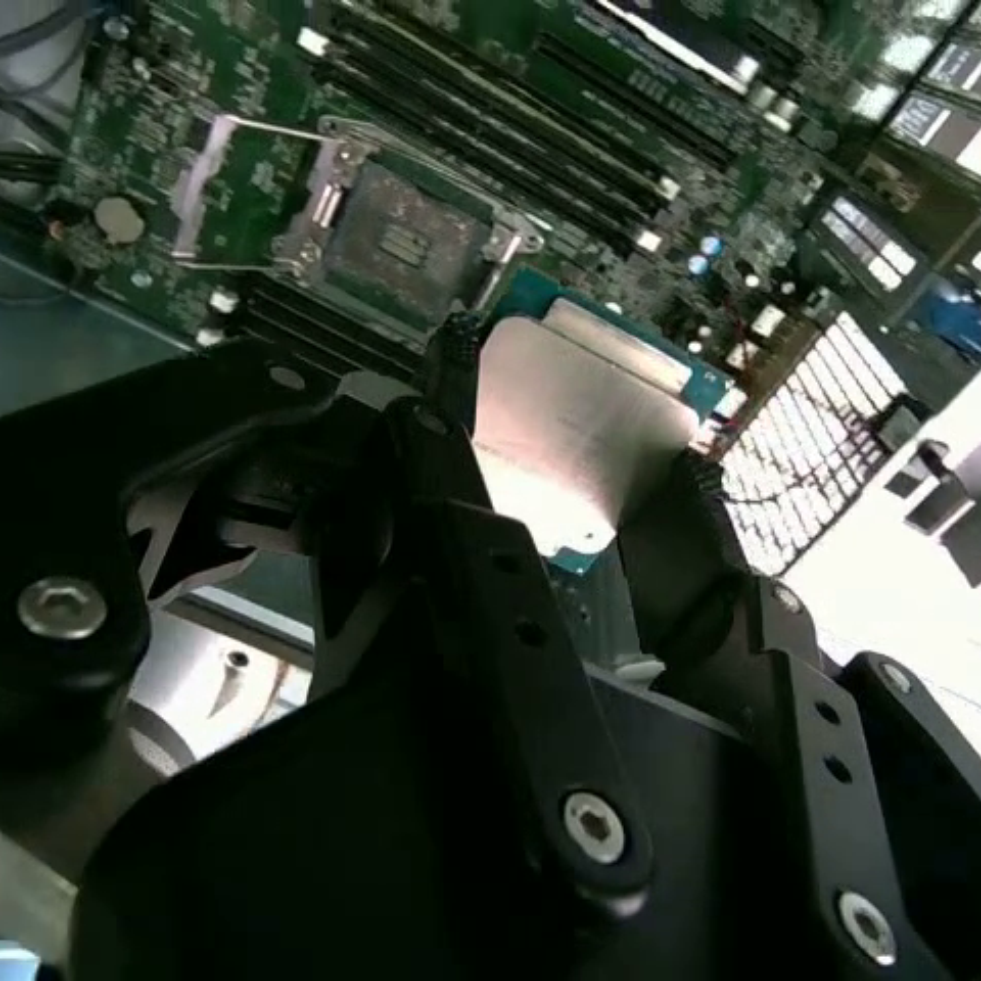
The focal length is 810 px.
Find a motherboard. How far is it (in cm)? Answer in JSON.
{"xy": [352, 172], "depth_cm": 33.3}
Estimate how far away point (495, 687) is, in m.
0.070
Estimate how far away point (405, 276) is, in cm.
35.8
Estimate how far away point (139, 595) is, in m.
0.068
